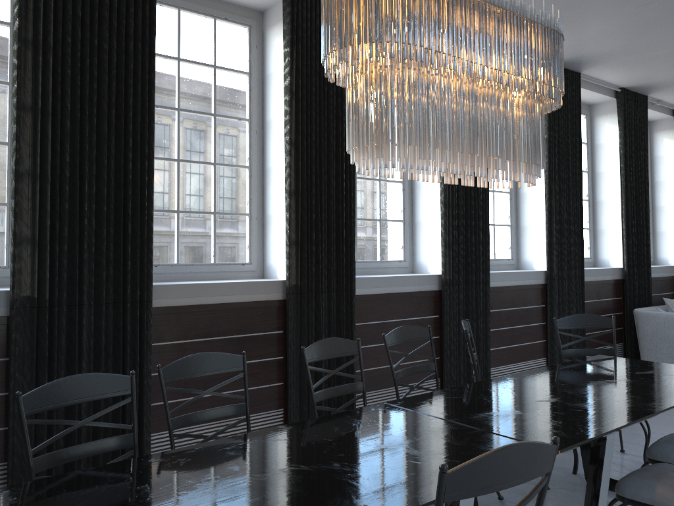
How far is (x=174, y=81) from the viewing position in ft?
12.9

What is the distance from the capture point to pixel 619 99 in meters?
6.80

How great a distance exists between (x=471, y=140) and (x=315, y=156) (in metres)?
2.00

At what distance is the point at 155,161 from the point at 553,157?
13.0ft

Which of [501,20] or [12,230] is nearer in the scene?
[501,20]

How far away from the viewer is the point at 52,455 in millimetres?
1997

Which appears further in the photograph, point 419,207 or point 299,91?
point 419,207

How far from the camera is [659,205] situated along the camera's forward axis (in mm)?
7975

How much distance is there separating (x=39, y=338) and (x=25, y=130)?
1072 mm

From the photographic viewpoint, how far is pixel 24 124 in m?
3.00

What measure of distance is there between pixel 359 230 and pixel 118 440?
118 inches

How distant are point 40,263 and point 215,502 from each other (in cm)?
194

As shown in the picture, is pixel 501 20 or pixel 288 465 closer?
pixel 288 465

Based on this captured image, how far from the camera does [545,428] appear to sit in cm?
227

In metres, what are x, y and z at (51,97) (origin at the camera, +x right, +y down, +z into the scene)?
(-1.52, -0.70, 3.10)

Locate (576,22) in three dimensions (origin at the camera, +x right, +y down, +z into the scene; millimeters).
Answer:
(2007, -1729, 4878)

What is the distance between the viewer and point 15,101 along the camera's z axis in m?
2.96

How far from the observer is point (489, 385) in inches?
120

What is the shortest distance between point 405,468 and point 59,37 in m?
2.75

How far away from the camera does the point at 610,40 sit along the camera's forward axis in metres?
5.29

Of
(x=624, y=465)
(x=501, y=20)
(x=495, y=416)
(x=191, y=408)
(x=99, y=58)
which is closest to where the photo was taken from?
(x=501, y=20)

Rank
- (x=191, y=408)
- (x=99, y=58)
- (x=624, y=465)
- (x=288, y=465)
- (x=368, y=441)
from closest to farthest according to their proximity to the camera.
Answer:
(x=288, y=465)
(x=368, y=441)
(x=99, y=58)
(x=191, y=408)
(x=624, y=465)

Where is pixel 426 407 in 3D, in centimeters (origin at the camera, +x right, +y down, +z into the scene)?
(40, 79, 260)
